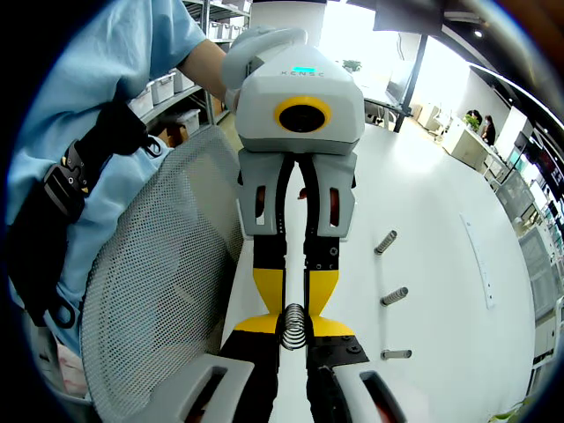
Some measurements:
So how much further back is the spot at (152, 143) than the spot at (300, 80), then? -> 121mm
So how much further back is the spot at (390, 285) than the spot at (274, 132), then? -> 175mm
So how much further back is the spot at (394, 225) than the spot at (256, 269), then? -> 220mm
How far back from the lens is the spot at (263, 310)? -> 234mm
